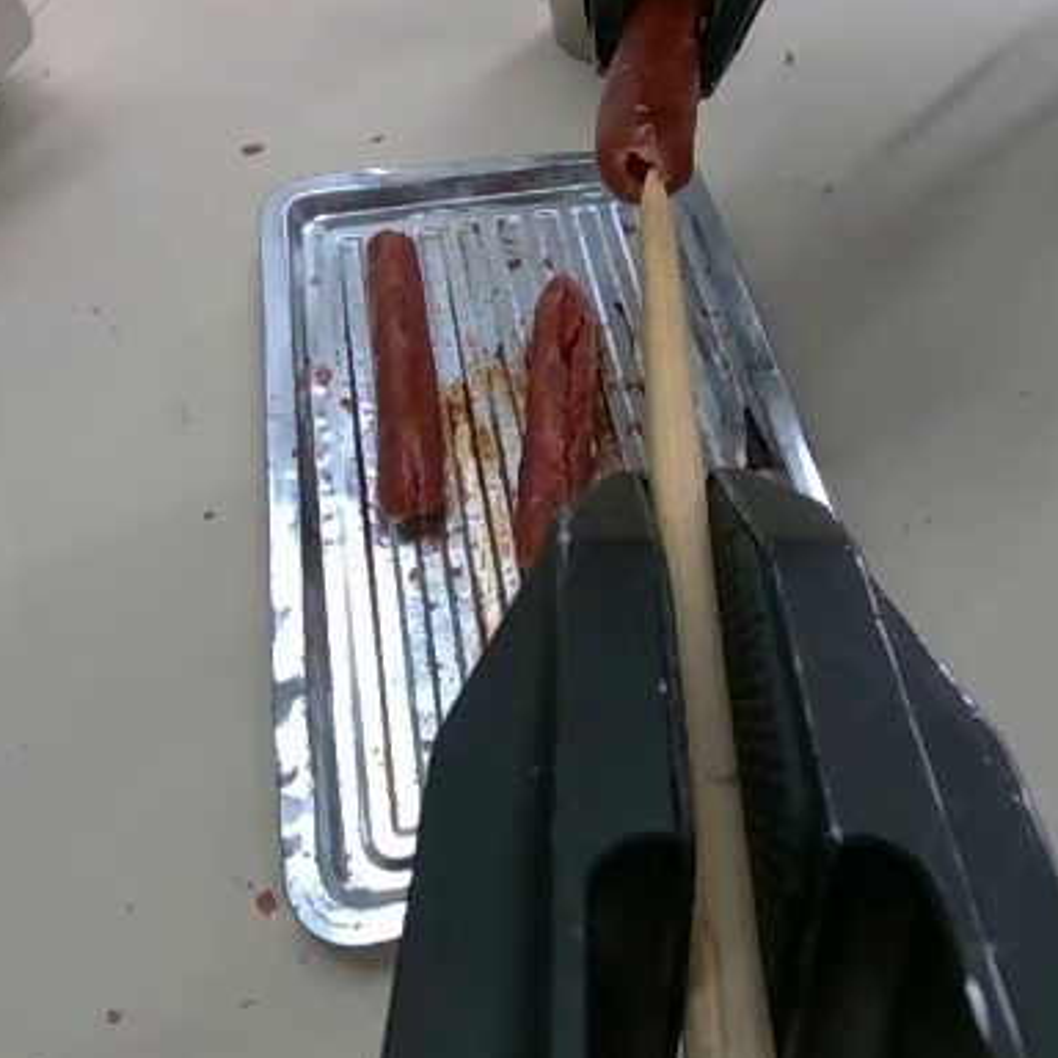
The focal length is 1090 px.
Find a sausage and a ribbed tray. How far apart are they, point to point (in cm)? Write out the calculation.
Sausage: at (646, 119), depth ≈ 15.8 cm
Ribbed tray: at (384, 615), depth ≈ 26.5 cm
Offset across the image ≈ 10.7 cm
Depth offset = 26.5 - 15.8 = 10.7 cm
Straight-line distance = √(offset across the image² + depth offset²) = √(10.7² + 10.7²) = 15.1 cm
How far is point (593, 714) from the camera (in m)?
0.064
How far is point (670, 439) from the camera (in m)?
0.100
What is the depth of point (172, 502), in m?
0.292
